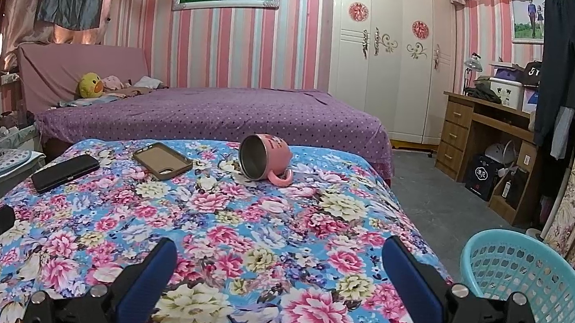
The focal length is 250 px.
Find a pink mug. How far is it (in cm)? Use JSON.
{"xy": [264, 155], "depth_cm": 43.3}
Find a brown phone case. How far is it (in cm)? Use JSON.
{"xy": [163, 161], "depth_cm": 46.3}
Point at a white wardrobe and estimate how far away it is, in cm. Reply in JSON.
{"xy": [389, 25], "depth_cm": 214.5}
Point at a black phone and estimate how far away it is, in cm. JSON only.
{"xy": [64, 172], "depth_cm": 35.8}
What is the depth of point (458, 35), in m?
2.11
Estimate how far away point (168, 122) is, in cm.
107.1
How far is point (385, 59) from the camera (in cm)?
227.5
